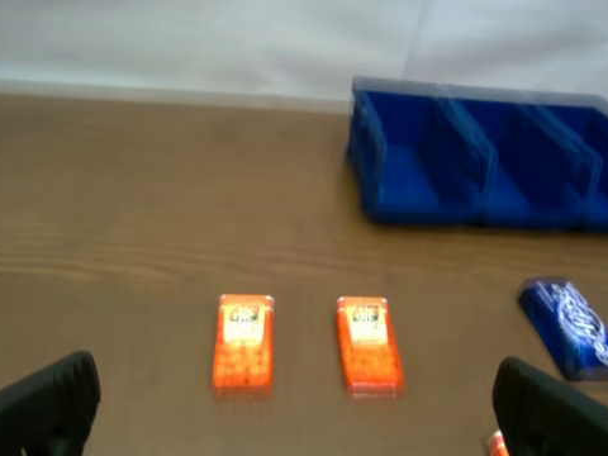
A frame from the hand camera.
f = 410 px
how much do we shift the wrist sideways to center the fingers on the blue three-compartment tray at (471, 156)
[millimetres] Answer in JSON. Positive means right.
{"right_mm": 148}

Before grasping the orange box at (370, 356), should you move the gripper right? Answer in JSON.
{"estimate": true}

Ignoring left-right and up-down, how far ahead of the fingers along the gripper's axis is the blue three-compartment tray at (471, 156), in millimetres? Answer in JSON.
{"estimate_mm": 300}

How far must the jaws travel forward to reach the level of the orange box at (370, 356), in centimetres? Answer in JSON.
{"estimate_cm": 14.2}

